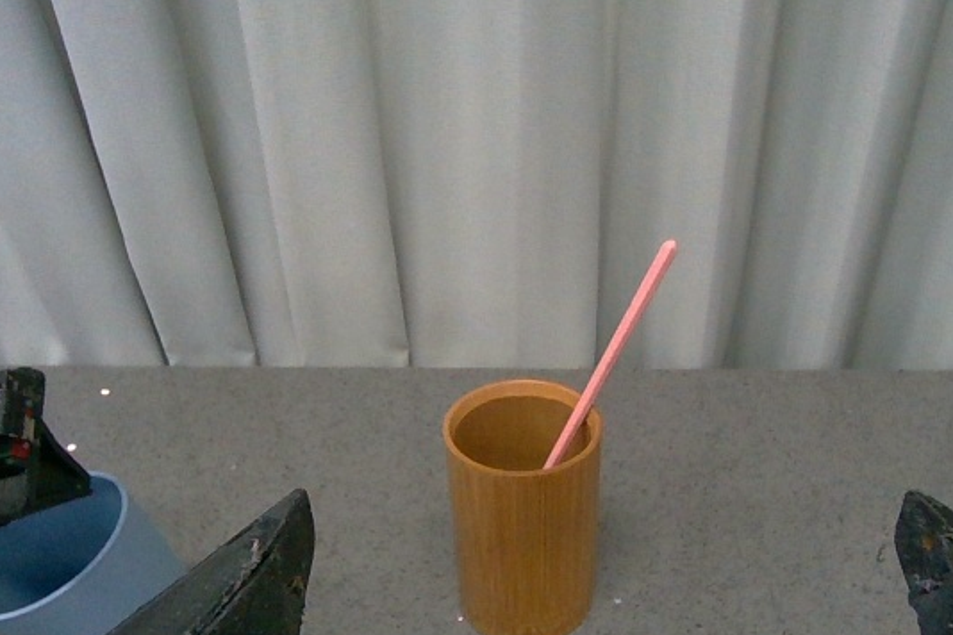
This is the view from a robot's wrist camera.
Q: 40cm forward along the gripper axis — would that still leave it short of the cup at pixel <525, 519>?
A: nope
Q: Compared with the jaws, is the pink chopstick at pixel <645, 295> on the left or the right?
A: right
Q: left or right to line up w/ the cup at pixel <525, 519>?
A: left
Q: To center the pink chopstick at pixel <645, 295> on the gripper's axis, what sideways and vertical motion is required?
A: 0.048m right / 0.086m down
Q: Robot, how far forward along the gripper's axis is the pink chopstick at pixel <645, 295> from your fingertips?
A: 0.249m
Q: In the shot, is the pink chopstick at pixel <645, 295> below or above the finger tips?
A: above
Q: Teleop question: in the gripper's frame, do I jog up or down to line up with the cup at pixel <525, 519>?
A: down
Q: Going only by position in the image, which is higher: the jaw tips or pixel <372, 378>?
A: pixel <372, 378>
